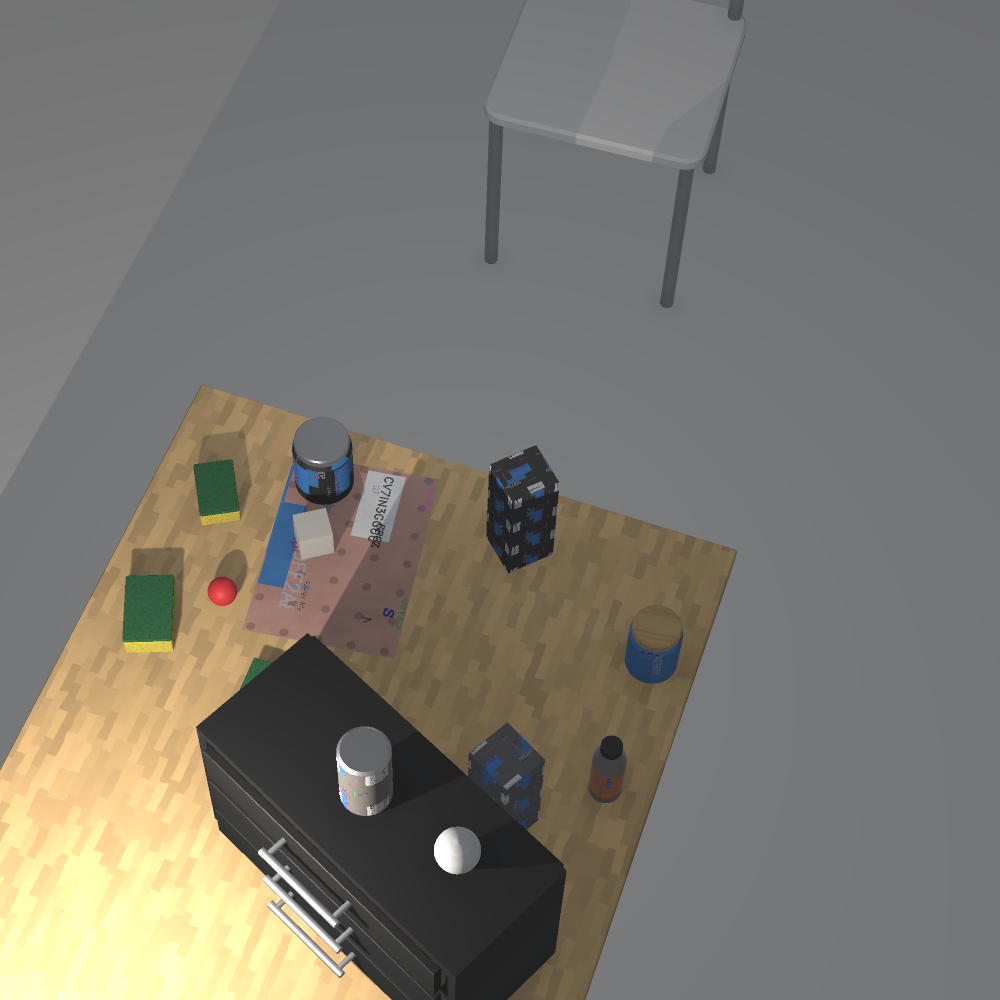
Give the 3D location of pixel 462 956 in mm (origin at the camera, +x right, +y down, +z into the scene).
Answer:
(-45, 542, 2555)

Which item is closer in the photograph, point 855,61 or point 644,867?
point 644,867

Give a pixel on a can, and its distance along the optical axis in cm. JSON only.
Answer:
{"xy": [365, 770], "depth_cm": 254.7}

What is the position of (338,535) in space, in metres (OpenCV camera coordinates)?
(-0.239, 0.053, 3.189)

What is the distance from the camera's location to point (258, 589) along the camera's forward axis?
3137mm

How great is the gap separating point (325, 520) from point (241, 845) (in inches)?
20.27

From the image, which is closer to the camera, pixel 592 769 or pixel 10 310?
pixel 592 769

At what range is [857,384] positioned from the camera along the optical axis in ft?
14.326

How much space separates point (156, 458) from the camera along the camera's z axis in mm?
4224

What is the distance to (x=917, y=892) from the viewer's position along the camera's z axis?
3785mm

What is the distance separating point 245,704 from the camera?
2724 mm

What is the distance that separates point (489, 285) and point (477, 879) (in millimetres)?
2076

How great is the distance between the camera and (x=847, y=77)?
4.816 m

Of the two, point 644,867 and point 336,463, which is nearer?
point 336,463

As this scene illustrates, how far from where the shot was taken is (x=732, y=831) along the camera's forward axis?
12.588 feet

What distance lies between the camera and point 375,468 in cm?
325.4

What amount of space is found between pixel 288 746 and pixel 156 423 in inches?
66.60

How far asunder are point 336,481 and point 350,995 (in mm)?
762

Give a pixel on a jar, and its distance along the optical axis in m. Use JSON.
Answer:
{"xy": [654, 644], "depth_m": 2.984}
